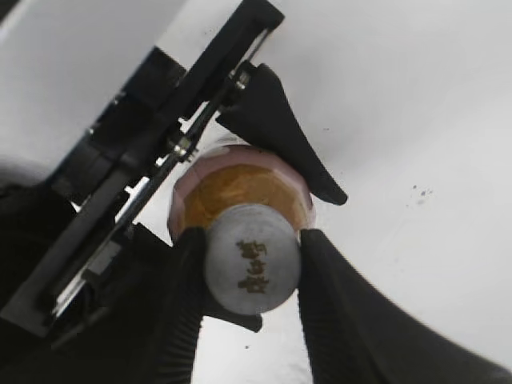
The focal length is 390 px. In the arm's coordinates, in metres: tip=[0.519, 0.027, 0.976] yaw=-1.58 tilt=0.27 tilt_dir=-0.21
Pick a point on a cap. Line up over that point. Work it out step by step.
Cap: at (252, 258)
Where the gripper would land: (254, 259)
Offset right in the picture ≈ -0.001 m
Offset up in the picture ≈ 0.006 m
Picture right, in the arm's axes = (cos(yaw), sin(yaw)) = (cos(-1.58), sin(-1.58)) = (-0.009, -1.000)
Picture up, in the arm's axes = (-sin(yaw), cos(yaw)) = (1.000, -0.009)
Move = offset right · picture right + offset up · picture up = -0.001 · (-0.009, -1.000) + 0.006 · (1.000, -0.009) = (0.006, 0.001) m
Goal = tip + move = (0.519, 0.027) + (0.006, 0.001) = (0.525, 0.028) m
Distance to move = √(0.006² + 0.001²) = 0.006 m
Lined up to begin with (within 0.02 m)? 0.006 < 0.02, so yes
